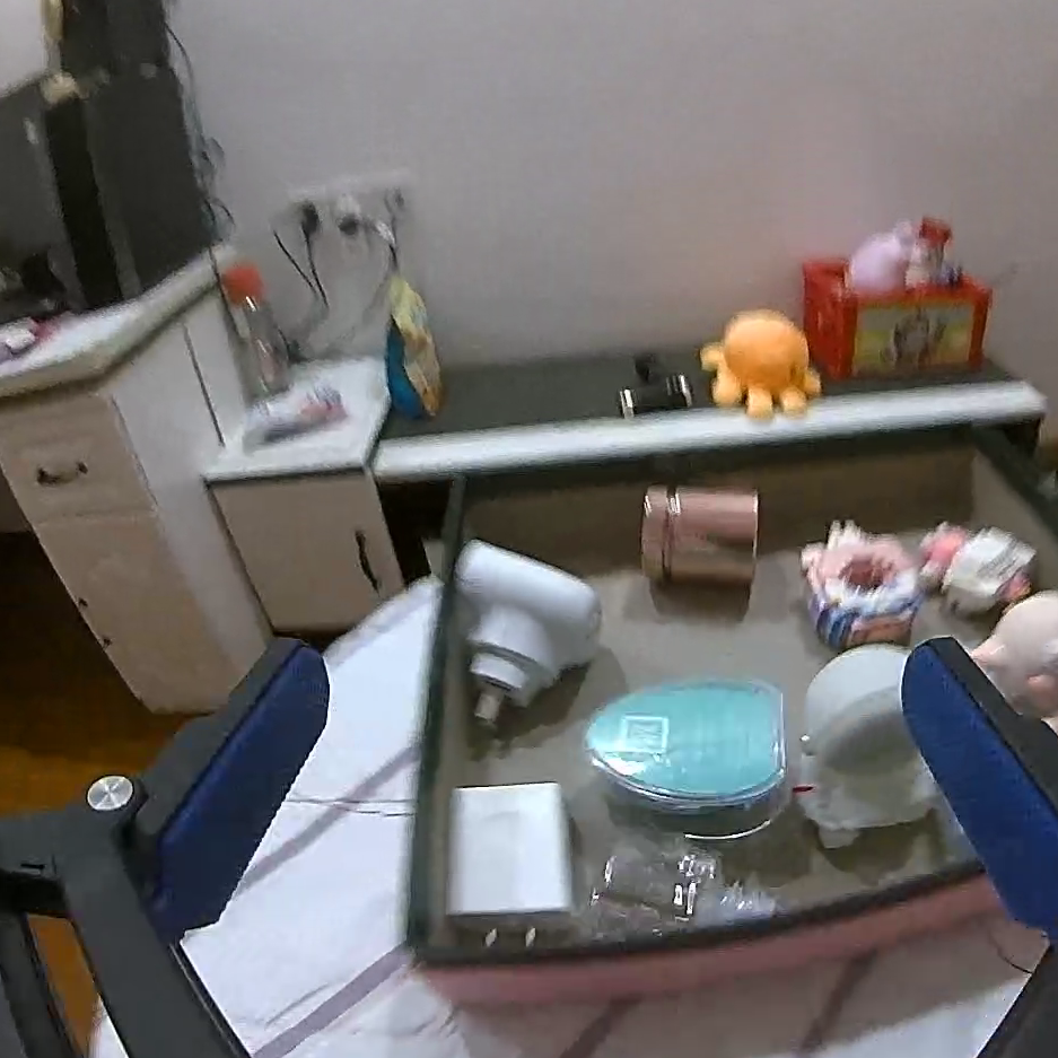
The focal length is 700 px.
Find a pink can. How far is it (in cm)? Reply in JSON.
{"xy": [699, 541], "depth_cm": 30.9}
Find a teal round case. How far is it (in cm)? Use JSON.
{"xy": [687, 734], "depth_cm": 22.0}
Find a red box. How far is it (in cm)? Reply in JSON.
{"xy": [897, 320], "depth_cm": 114.7}
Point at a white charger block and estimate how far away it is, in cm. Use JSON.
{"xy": [509, 846], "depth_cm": 19.6}
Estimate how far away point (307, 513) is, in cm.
104.0
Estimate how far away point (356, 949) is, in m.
0.179
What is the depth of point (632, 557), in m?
0.344
